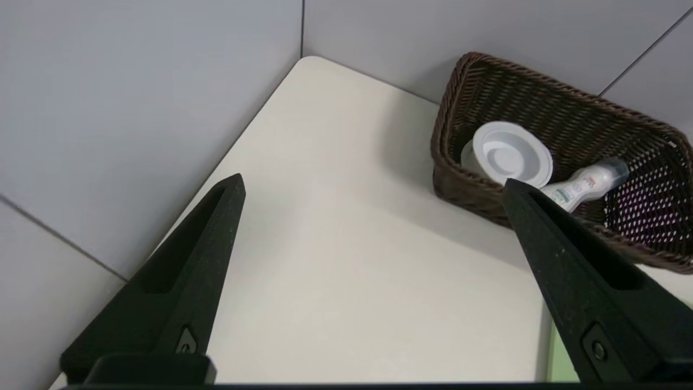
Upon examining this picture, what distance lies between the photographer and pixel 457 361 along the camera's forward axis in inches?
14.05

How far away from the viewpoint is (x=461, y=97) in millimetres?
469

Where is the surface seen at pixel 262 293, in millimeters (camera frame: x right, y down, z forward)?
(-87, 100, 364)

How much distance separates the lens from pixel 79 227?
0.879ft

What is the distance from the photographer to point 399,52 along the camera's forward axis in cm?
49.5

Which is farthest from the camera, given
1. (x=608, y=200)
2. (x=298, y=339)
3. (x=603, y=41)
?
(x=608, y=200)

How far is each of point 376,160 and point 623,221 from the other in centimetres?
32.4

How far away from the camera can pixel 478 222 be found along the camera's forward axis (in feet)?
1.461

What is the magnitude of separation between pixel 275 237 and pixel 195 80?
0.181 metres

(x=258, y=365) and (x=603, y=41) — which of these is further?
(x=603, y=41)

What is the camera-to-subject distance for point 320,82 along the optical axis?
1.740 ft

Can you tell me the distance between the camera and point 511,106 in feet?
1.538

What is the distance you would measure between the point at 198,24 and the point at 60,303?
26.0 centimetres

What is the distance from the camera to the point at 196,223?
0.308 ft

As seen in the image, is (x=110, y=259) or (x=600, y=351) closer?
(x=600, y=351)

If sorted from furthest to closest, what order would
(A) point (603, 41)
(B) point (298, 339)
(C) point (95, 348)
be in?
(A) point (603, 41) > (B) point (298, 339) > (C) point (95, 348)

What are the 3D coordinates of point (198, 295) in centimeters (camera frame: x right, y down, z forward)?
(-3.5, 2.3, 8.2)

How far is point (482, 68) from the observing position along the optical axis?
44.8 cm

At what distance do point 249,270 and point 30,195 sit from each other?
20.0 centimetres

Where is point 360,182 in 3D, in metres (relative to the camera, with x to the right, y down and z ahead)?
(0.019, -0.019, 0.450)

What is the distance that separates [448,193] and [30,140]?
382mm

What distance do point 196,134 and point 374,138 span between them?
0.768ft

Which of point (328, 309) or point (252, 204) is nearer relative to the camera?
point (328, 309)
